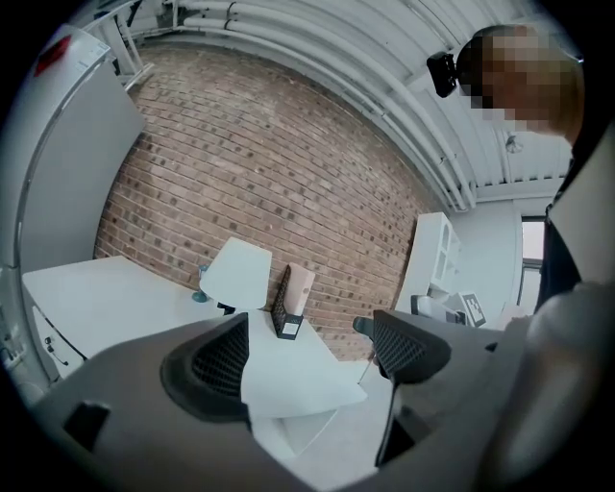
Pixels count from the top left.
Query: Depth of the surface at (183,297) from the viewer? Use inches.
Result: 20.4 inches
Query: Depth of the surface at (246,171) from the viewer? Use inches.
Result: 28.0 inches
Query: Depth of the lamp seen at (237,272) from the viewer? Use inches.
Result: 14.4 inches
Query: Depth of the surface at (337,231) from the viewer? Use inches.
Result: 37.0 inches
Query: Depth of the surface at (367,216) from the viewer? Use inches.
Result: 40.8 inches
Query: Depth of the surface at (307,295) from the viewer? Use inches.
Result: 23.9 inches
